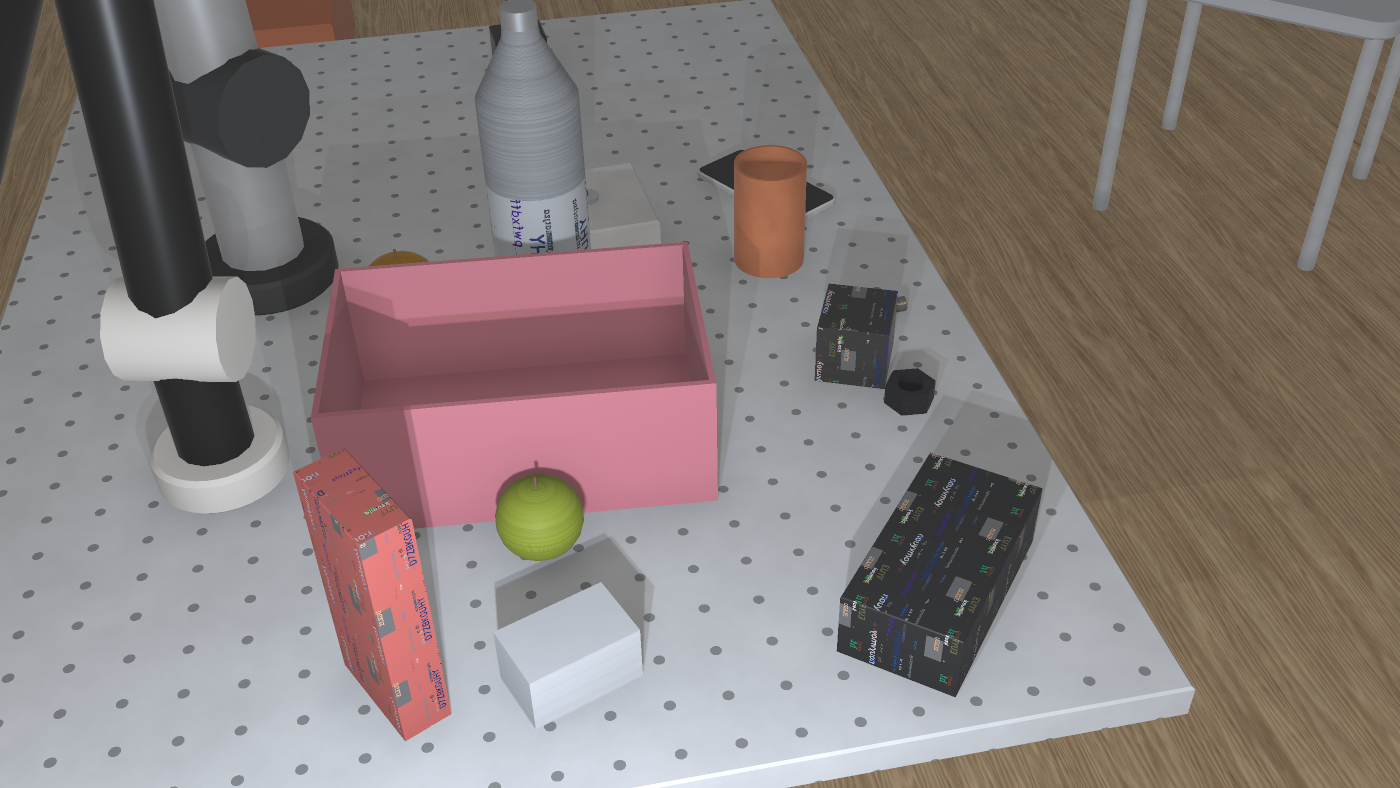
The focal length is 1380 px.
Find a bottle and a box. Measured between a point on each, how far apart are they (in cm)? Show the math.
Bottle: pixel (531, 142), depth ~ 114.5 cm
Box: pixel (855, 336), depth ~ 118.8 cm
Offset in the image plane ~ 31.7 cm
Depth offset = 118.8 - 114.5 = 4.3 cm
Straight-line distance = sqrt(offset in the image plane**2 + depth offset**2) = sqrt(31.7**2 + 4.3**2) = 32.0 cm
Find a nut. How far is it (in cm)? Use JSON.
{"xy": [909, 391], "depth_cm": 118.1}
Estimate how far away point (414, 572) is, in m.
0.853
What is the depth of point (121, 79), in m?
0.923
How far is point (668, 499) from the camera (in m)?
1.101
